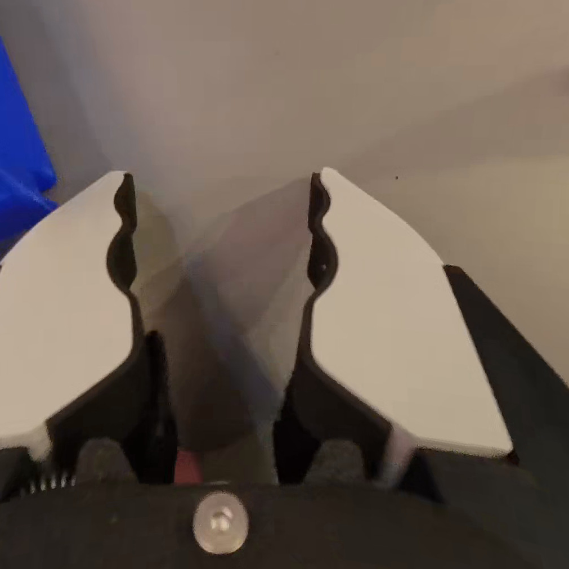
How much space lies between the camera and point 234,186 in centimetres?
14.4

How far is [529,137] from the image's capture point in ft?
0.49

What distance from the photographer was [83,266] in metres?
0.09

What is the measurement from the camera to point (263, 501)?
56 millimetres

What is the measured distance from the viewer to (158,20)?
14.2 centimetres

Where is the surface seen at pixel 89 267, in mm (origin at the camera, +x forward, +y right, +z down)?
(85, -39, -4)

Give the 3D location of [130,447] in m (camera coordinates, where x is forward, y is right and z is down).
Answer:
(0.141, -0.048, 0.047)

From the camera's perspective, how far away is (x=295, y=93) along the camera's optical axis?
14.5 cm

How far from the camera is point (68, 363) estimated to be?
69 mm

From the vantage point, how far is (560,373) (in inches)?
5.86

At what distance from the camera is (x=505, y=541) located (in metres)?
0.06
